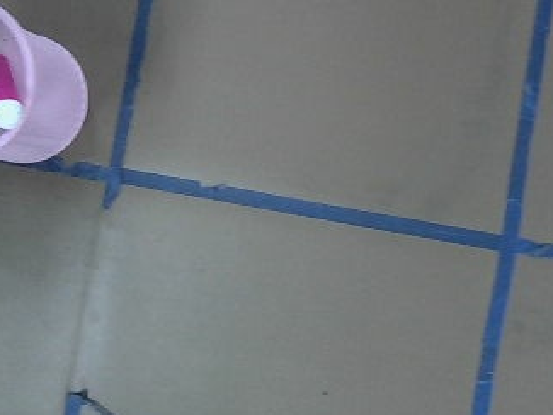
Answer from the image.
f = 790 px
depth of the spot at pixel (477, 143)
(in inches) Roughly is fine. The camera is 19 in from the spot at pixel (477, 143).
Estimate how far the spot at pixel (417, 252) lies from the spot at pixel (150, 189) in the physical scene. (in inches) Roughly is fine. The distance is about 7 in.
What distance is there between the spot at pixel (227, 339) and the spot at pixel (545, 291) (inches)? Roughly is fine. Just about 8 in.
